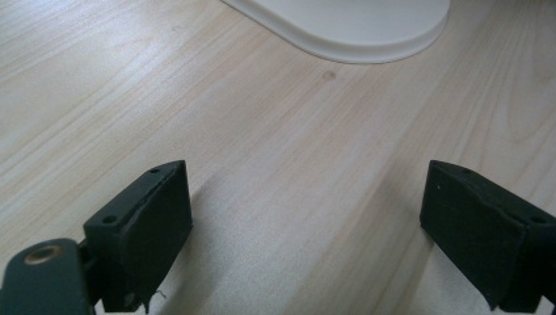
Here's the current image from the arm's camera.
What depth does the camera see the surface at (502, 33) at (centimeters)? The depth is 16.9 centimeters.
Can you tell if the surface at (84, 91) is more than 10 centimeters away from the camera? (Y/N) Y
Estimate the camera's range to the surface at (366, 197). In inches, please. About 4.7 inches from the camera.
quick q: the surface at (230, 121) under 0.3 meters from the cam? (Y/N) Y
